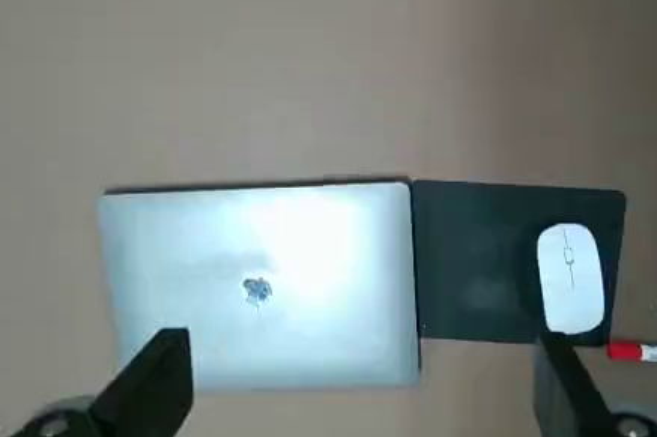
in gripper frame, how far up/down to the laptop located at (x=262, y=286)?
13.7 cm down
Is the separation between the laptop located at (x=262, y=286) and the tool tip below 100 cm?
yes
